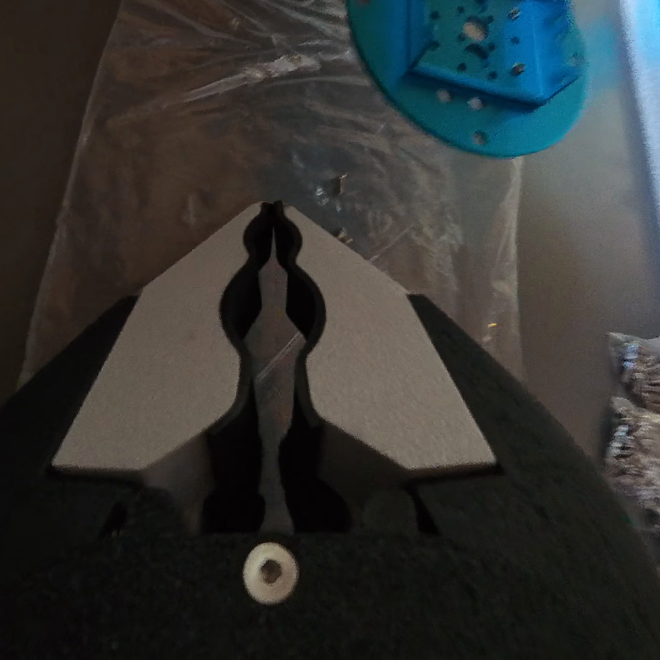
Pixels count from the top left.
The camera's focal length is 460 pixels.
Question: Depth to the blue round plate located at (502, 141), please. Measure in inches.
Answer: That's 5.0 inches.

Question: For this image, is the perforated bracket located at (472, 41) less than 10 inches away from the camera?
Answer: Yes.

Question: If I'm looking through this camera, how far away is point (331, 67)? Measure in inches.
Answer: The camera is 7.1 inches from point (331, 67).

